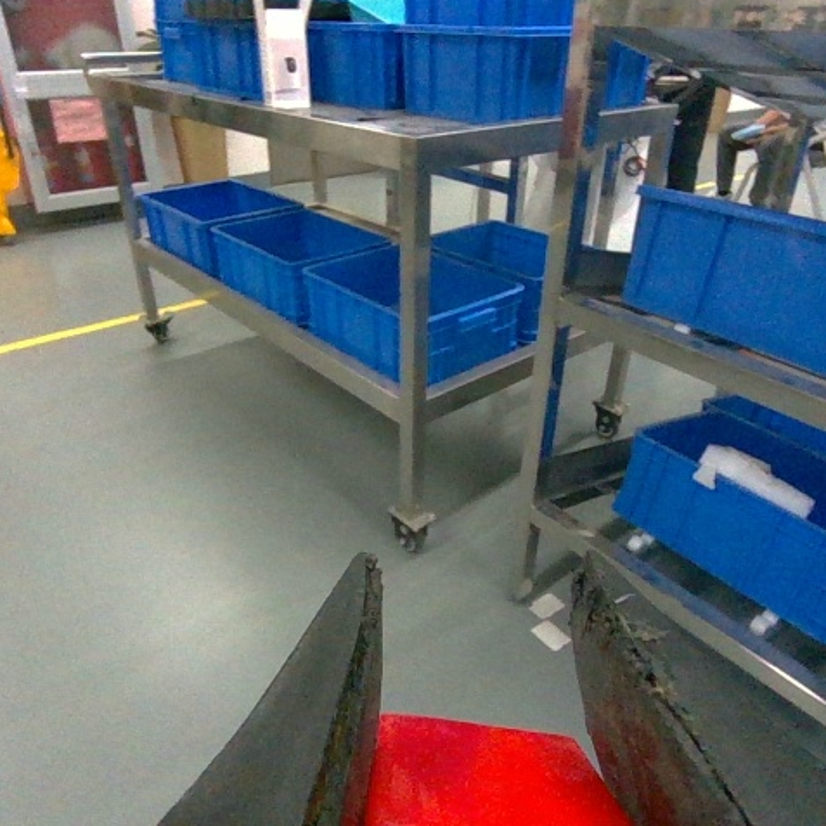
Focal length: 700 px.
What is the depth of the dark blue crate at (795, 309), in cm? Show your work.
Real size ≈ 17.4 cm
Edge pixels: (783, 359), (817, 221)
Size in the image = sqrt((817 - 783)^2 + (359 - 221)^2) = 142 px
Depth = focal length * real size / size in the image = 700 * 17.4 / 142 = 85.8 cm
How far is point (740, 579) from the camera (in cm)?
112.7
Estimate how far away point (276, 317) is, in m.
1.757
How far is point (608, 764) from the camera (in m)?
0.079
